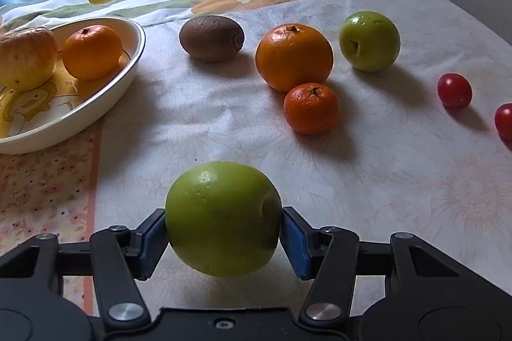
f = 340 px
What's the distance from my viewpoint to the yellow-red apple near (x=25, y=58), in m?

about 0.263 m

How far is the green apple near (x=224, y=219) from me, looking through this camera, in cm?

about 11.8 cm

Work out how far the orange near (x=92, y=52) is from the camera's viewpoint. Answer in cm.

about 26.9 cm

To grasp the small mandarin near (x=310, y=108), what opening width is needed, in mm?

about 38 mm

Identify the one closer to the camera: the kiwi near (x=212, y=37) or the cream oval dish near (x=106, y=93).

the cream oval dish

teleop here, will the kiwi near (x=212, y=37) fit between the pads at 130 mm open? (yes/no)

yes

